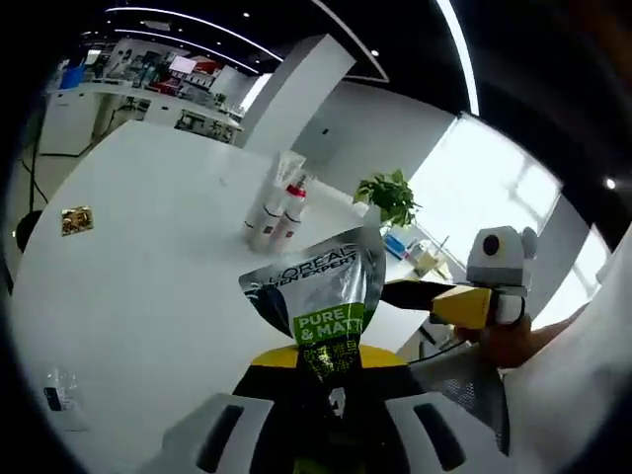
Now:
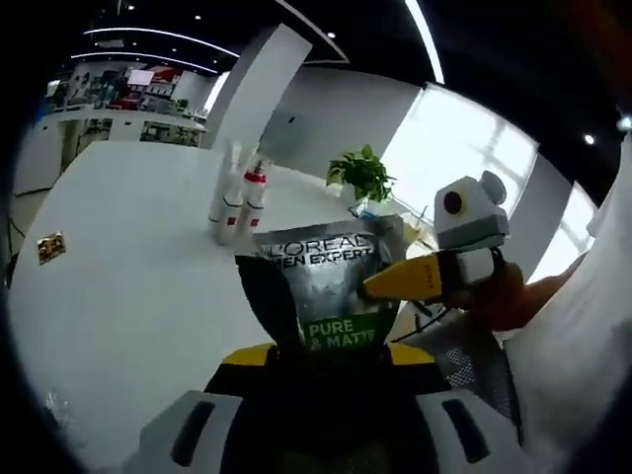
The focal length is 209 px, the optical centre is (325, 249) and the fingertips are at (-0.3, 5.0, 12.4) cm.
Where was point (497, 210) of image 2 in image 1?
[525, 264]
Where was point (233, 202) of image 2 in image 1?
[273, 212]
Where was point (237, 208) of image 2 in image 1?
[276, 219]
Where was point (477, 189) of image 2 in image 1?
[515, 239]
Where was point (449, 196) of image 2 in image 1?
[489, 238]
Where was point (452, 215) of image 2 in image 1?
[487, 256]
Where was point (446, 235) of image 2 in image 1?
[477, 272]
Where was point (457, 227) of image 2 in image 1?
[488, 268]
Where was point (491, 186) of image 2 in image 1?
[528, 241]
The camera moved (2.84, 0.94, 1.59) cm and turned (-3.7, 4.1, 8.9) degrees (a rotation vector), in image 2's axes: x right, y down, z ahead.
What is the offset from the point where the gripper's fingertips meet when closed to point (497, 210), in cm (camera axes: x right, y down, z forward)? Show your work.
In image 1: (525, 264)
Lens distortion: too large to triangulate
Depth ~ 14.0 cm
Right of the camera ~ 15.6 cm
Down from the camera ~ -3.5 cm
Offset = (right, down, depth) - fingertips = (15.6, -3.5, 14.0) - (-0.3, 5.0, 12.4) = (15.9, -8.5, 1.6) cm
Between the fingers? no
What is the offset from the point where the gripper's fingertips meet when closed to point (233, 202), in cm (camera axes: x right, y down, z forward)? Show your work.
In image 1: (273, 212)
Lens distortion: too large to triangulate
Depth ~ 30.9 cm
Right of the camera ~ -14.9 cm
Down from the camera ~ -7.5 cm
Offset = (right, down, depth) - fingertips = (-14.9, -7.5, 30.9) - (-0.3, 5.0, 12.4) = (-14.6, -12.5, 18.5) cm
Between the fingers? no
